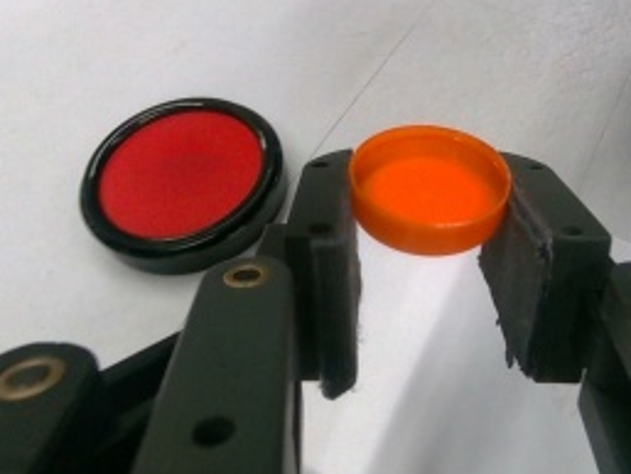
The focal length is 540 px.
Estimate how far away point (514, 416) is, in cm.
14.6
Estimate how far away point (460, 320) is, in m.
0.162
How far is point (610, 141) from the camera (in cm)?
19.7
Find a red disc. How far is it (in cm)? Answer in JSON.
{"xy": [185, 168], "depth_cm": 18.2}
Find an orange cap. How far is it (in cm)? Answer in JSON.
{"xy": [448, 217], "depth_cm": 7.8}
